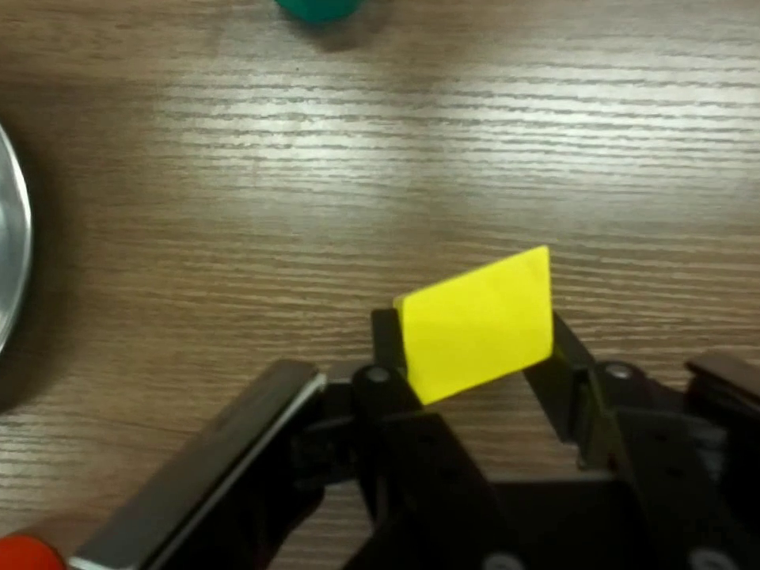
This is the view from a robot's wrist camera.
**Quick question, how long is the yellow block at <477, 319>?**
around 3.8 cm

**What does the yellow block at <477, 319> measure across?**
around 2.6 cm

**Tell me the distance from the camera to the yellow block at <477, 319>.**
around 13.9 cm

